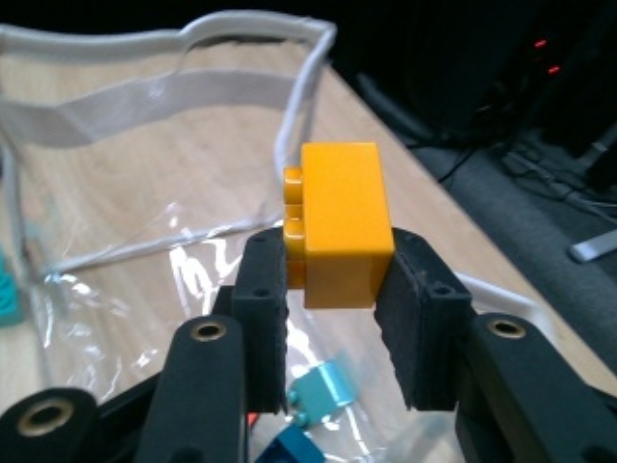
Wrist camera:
**Question:** Depth reading at the orange brick located at [340, 224]?
**Answer:** 9.5 cm

**Question:** Depth reading at the point at [81, 80]?
**Answer:** 46.7 cm

**Question:** Depth reading at the teal brick located at [322, 386]?
**Answer:** 28.2 cm

**Question:** Depth reading at the point at [270, 388]?
**Answer:** 7.4 cm

**Question:** Depth reading at the point at [363, 163]?
**Answer:** 10.9 cm

**Question:** Depth reading at the point at [502, 199]?
**Answer:** 159.3 cm

**Question:** does the camera sit more than 70 cm from the point at [60, 155]
**Answer:** no

